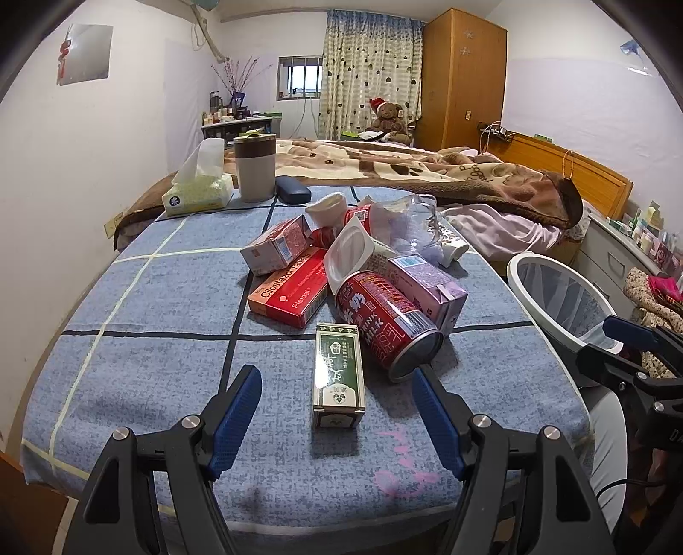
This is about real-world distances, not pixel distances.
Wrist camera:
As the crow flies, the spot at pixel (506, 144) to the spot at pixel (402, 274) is 2174 mm.
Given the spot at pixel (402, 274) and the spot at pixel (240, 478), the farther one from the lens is the spot at pixel (402, 274).
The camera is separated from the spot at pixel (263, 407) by 170 mm.
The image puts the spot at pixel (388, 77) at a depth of 1992 mm.
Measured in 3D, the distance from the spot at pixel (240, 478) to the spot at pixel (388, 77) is 3129 mm.
